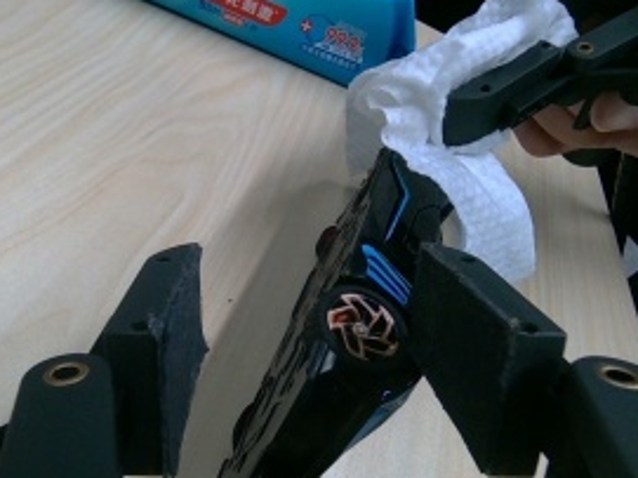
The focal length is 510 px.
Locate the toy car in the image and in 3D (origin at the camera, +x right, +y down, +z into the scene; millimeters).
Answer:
(330, 380), at (2, 24, 87)

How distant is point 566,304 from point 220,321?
0.590 feet

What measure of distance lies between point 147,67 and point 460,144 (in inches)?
6.66

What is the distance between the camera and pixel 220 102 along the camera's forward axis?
0.26 metres

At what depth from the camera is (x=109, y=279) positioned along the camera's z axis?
16.5 centimetres

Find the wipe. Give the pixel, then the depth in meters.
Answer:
(472,191), 0.158 meters

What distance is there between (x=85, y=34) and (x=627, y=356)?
1.016 feet

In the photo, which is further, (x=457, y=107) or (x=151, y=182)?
(x=151, y=182)

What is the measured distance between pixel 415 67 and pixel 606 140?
5.24 inches

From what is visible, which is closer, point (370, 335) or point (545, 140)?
point (370, 335)

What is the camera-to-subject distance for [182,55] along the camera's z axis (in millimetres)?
275

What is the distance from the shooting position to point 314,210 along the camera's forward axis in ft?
0.76

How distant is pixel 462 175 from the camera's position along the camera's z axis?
0.520ft

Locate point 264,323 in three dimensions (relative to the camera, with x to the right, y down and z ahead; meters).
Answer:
(-0.020, 0.030, 0.180)

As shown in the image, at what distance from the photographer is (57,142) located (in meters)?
0.20

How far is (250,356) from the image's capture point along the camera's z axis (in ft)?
0.55

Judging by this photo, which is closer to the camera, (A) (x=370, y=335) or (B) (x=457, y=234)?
(A) (x=370, y=335)

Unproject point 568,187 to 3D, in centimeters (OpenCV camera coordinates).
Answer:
(16.3, -3.4, 35.7)

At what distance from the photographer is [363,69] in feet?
1.03
